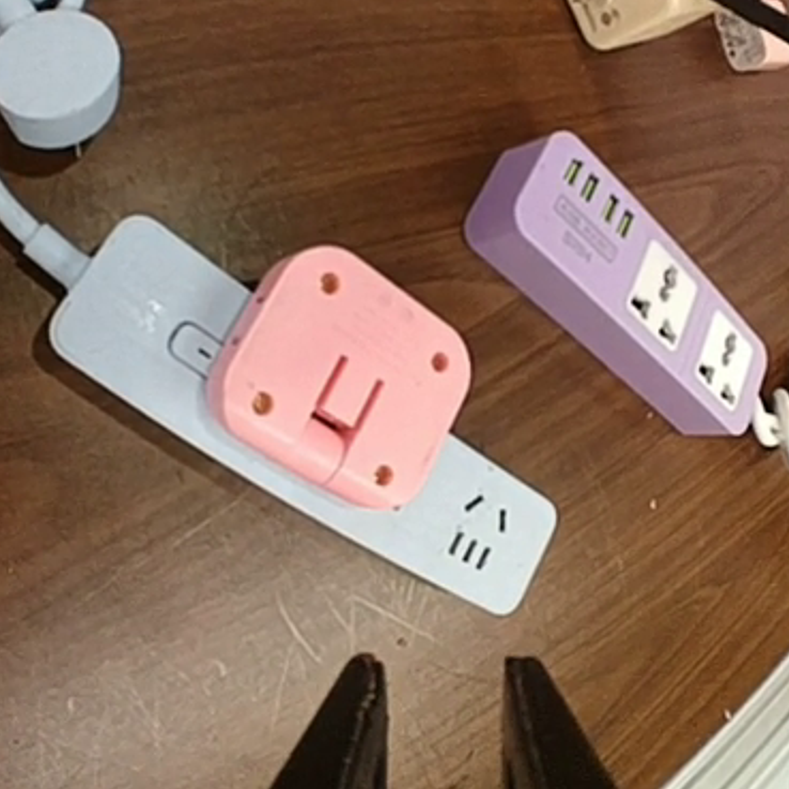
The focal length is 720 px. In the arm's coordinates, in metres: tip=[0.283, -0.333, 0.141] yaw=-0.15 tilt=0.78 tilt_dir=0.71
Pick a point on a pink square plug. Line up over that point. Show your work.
Pink square plug: pixel (341, 377)
Going straight down, the gripper lands at: (208, 537)
Offset right in the image: about 0.024 m
Offset up in the image: about 0.049 m
Image right, in the arm's axes = (cos(yaw), sin(yaw)) = (cos(-0.15), sin(-0.15)) = (0.989, -0.149)
Image up, in the arm's axes = (-sin(yaw), cos(yaw)) = (0.149, 0.989)
Move = offset right * image right + offset up * image up = 0.024 * (0.989, -0.149) + 0.049 * (0.149, 0.989) = (0.031, 0.045) m
Goal = tip + move = (0.283, -0.333) + (0.031, 0.045) = (0.314, -0.288) m
Distance to move = sqrt(0.031^2 + 0.045^2) = 0.055 m
Lined up before the move (within 0.02 m)? 0.055 >= 0.02, so no
